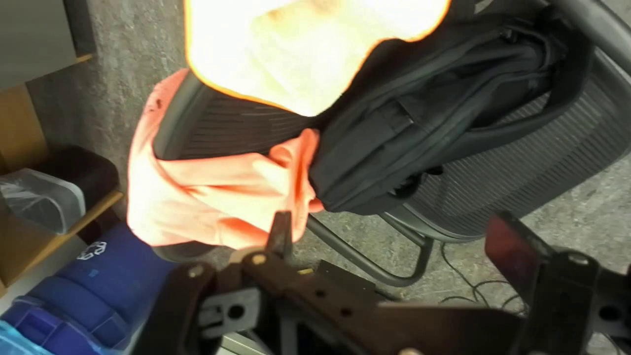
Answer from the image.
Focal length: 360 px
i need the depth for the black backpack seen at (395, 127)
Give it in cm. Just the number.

37

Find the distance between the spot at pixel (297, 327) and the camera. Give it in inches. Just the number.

4

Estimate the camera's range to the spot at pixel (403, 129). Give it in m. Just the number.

0.37

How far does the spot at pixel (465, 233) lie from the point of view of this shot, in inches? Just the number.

35

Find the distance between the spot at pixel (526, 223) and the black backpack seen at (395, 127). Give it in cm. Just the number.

117

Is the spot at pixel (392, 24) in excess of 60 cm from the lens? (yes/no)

No

